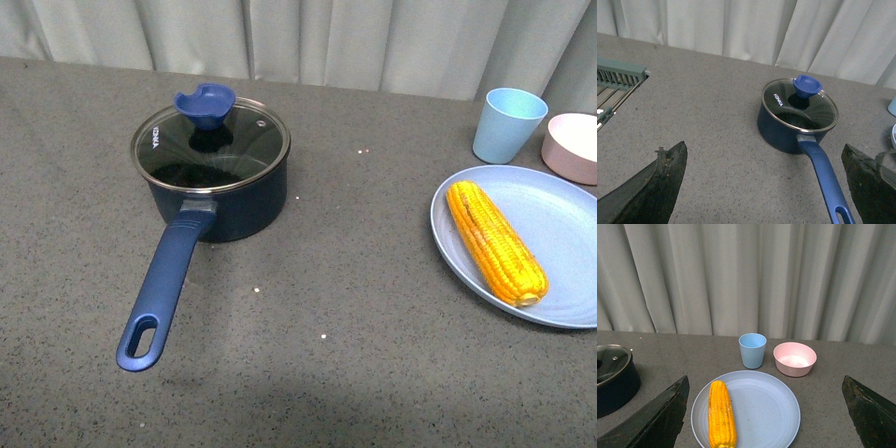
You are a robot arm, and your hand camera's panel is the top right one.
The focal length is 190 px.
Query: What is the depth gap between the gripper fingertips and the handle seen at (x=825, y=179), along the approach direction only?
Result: Estimated 9.7cm.
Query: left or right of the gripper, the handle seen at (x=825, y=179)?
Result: Hmm, right.
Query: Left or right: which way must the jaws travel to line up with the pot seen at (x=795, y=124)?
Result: Right, as far as I can tell.
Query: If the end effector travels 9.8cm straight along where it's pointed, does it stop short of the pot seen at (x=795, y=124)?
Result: yes
